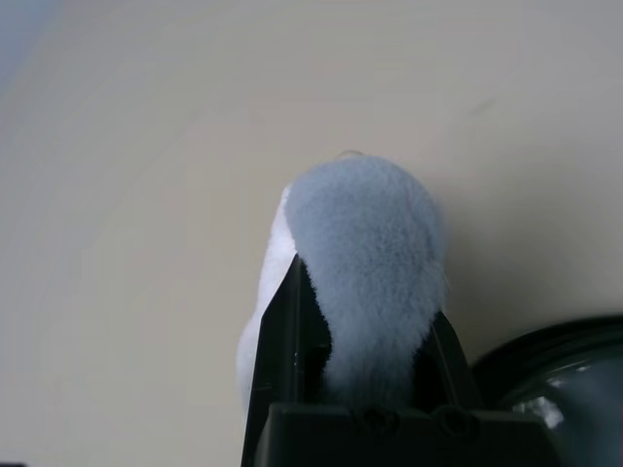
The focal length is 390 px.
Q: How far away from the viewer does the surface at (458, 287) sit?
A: 0.160 meters.
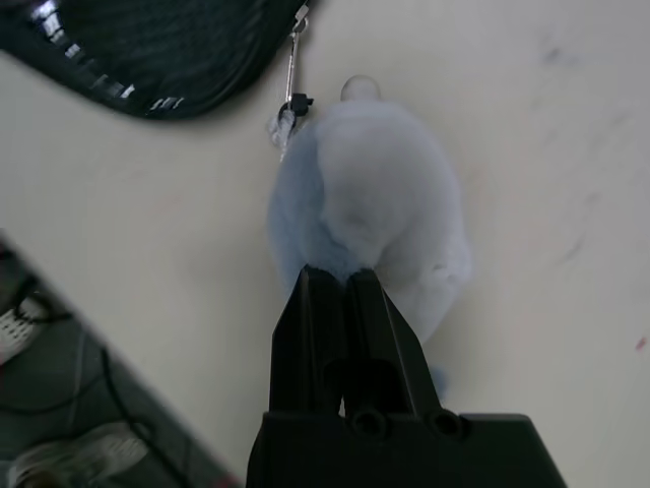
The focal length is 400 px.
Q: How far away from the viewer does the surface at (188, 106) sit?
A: 0.180 meters.
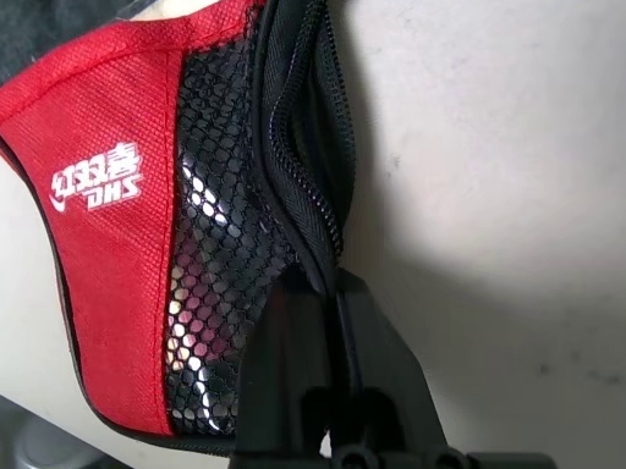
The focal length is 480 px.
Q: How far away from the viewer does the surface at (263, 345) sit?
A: 0.094 meters.
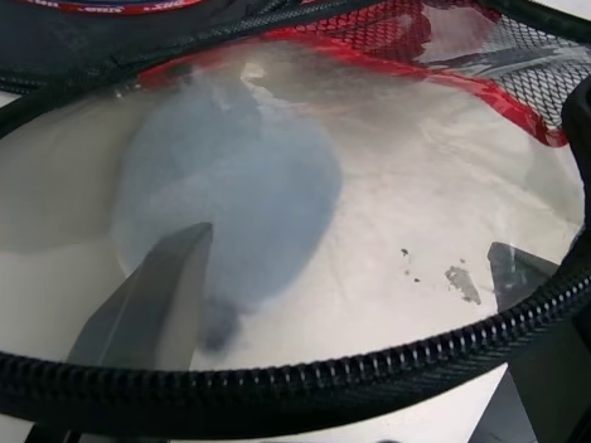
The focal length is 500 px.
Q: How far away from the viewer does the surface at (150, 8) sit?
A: 0.212 meters.
